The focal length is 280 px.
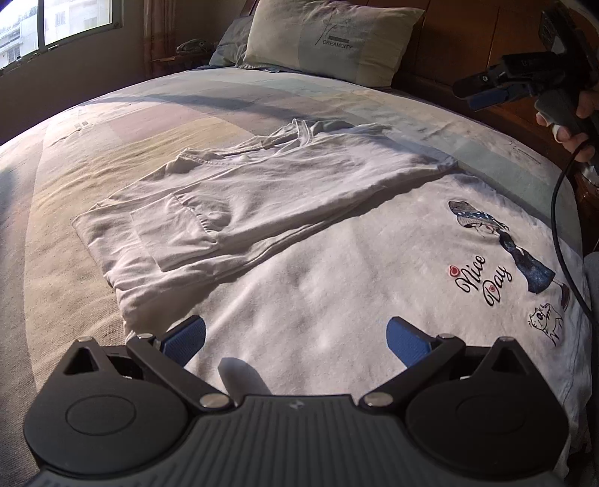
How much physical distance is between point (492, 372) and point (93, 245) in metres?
0.278

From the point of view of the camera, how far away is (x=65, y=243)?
0.203 meters

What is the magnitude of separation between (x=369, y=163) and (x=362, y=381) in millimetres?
271

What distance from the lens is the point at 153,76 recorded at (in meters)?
1.650

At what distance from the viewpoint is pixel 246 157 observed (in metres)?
0.330

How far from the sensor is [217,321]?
0.167m

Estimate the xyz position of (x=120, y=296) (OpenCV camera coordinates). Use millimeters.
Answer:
(-116, 29, 156)

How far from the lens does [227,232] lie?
0.720ft

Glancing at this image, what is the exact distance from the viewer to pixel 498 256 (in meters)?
0.229

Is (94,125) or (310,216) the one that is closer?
(310,216)

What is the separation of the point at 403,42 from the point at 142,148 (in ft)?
2.744

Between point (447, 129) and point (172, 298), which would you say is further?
point (447, 129)

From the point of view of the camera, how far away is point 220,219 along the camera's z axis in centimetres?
23.6

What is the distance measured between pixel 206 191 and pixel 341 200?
0.135m

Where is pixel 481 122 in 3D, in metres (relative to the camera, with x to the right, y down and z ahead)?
(0.583, -0.412, 0.670)

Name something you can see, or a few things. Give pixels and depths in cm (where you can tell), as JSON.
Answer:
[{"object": "headboard", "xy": [441, 45], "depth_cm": 64.9}, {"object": "sleeve", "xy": [175, 229], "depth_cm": 22.4}, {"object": "patchwork bedspread", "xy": [123, 123], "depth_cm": 46.0}, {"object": "cat graphic", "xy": [544, 324]}]

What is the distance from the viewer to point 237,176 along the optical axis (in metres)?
0.294

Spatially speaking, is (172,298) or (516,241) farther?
(516,241)
